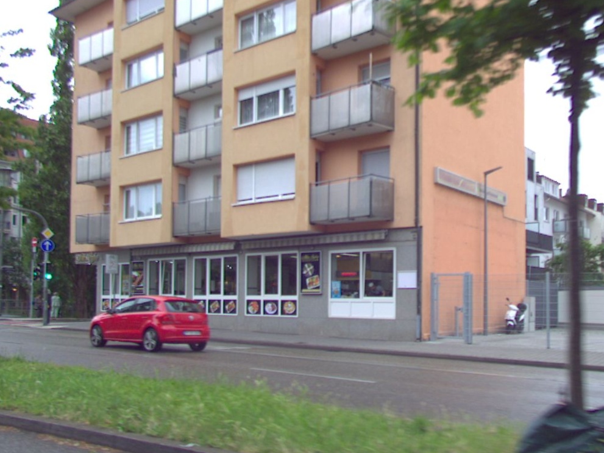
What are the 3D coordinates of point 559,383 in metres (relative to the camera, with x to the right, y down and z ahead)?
(4.59, 2.71, 10.34)

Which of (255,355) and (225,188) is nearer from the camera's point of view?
(255,355)

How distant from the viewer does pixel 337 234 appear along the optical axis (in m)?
21.4

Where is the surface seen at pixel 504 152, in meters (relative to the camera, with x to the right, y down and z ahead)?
(8.46, -3.01, 24.98)

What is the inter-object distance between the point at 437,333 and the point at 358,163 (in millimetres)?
6280

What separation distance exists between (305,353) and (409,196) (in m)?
6.02

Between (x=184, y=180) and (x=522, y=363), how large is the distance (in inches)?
685

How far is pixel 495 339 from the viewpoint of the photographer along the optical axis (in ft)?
69.5

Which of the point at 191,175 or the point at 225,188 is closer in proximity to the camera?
the point at 225,188

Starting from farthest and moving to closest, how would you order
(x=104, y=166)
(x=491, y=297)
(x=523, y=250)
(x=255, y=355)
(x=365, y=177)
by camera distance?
(x=104, y=166)
(x=523, y=250)
(x=491, y=297)
(x=365, y=177)
(x=255, y=355)

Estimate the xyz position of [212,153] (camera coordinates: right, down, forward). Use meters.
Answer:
(-3.69, -2.94, 26.24)

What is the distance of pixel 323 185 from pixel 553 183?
1823 inches

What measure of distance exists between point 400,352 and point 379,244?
15.1ft

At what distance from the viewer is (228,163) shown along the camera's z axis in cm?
2406

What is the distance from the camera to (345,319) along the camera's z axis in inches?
825

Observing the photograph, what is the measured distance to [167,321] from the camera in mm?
15255

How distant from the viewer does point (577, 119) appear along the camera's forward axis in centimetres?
420

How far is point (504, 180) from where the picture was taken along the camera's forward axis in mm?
24801

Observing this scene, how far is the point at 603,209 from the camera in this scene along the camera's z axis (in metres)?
77.3

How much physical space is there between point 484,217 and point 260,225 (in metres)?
8.44

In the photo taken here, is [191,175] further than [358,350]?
Yes

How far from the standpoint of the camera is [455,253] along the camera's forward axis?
20.9 metres

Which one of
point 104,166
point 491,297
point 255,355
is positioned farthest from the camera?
point 104,166
